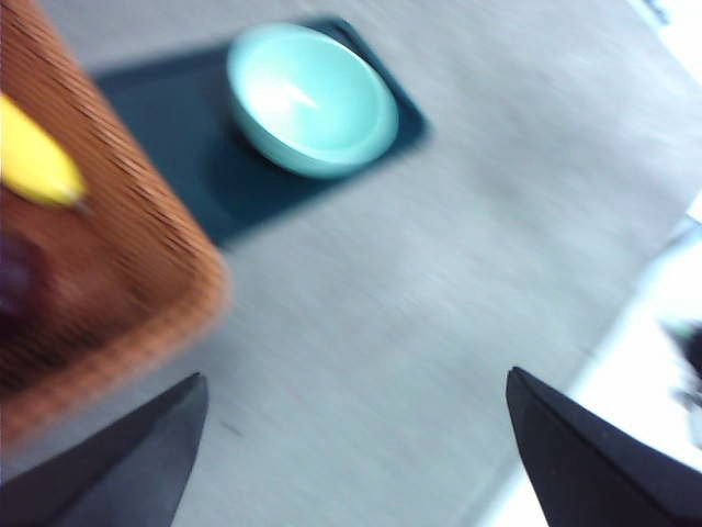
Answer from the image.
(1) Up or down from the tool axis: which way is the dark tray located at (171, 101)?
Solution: up
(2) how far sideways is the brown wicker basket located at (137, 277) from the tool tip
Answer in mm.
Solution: left 134
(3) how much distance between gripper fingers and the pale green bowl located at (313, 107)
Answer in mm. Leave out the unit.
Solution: 351
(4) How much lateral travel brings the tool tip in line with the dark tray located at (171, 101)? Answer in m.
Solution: left 0.144
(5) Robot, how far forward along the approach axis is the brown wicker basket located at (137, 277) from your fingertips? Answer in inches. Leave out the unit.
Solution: 6.9
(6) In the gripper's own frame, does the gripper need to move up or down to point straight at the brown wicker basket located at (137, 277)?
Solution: down
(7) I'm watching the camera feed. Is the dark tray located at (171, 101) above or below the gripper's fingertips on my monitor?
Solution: above
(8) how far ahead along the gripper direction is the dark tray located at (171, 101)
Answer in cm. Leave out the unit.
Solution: 29.5
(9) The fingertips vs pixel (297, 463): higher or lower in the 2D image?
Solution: higher
